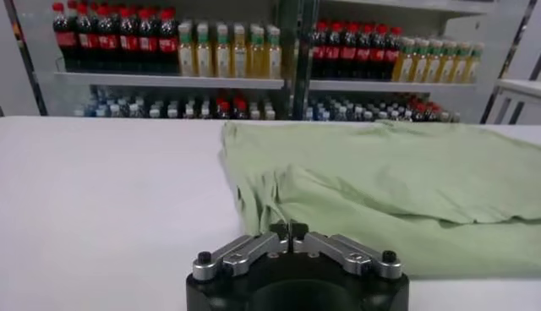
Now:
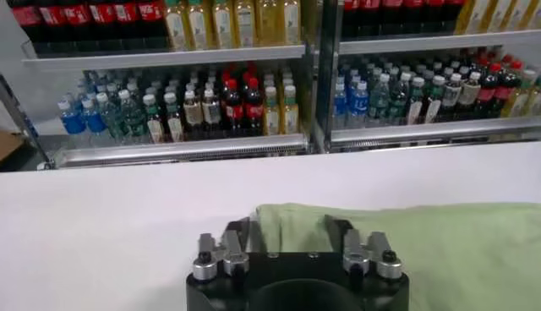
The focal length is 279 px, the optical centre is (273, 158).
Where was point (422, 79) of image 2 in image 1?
[370, 113]
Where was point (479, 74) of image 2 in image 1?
[411, 113]
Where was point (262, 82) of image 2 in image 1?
[248, 106]
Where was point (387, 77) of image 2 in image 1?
[345, 109]
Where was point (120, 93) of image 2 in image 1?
[131, 106]
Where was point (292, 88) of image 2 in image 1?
[272, 112]
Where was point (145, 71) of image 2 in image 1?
[150, 93]
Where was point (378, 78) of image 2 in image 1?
[338, 110]
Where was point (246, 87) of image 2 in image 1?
[235, 109]
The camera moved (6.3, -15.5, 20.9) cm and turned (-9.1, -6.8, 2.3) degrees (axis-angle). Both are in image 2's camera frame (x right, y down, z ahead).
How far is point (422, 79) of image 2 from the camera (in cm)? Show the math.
In image 1: (370, 113)
Lens distortion: small
With the camera's turn undone = (370, 113) rotated by (9.1, 6.8, -2.3) degrees = (411, 57)
Shift in y = 57 - 79 = -22 px
Pixels from centre = 57 - 158 = -101 px
Depth = (focal length * move down - pixels from centre * move ahead) / shift = (279 * (-15.5) - (-101) * 20.9) / (-22) = (-4324.5 - (-2110.9)) / (-22) = -2213.6 / (-22) = 100.6 cm
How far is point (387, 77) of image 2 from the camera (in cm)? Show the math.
In image 1: (345, 109)
Lens distortion: small
With the camera's turn undone = (345, 109) rotated by (9.1, 6.8, -2.3) degrees = (383, 55)
Shift in y = 55 - 77 = -22 px
Pixels from centre = 55 - 158 = -103 px
Depth = (focal length * move down - pixels from centre * move ahead) / shift = (279 * (-15.5) - (-103) * 20.9) / (-22) = (-4324.5 - (-2152.7)) / (-22) = -2171.8 / (-22) = 98.7 cm
